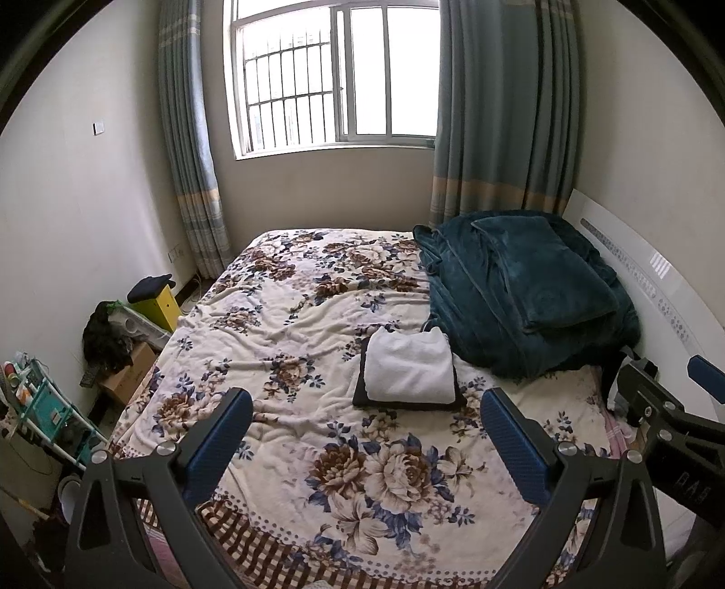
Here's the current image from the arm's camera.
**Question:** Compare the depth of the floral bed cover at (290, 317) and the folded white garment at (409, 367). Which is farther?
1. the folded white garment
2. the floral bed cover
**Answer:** 2. the floral bed cover

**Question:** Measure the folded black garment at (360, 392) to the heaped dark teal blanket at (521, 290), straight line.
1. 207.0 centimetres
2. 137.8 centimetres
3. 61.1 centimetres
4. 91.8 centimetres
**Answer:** 3. 61.1 centimetres

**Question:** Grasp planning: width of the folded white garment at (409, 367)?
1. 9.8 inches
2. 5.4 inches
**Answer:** 1. 9.8 inches

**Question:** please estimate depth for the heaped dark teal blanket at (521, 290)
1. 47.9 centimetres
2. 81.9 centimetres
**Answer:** 2. 81.9 centimetres

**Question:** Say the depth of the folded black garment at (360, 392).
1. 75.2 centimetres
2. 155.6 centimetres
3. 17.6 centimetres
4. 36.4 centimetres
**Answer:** 1. 75.2 centimetres

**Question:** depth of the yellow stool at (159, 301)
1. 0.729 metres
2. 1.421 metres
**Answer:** 2. 1.421 metres

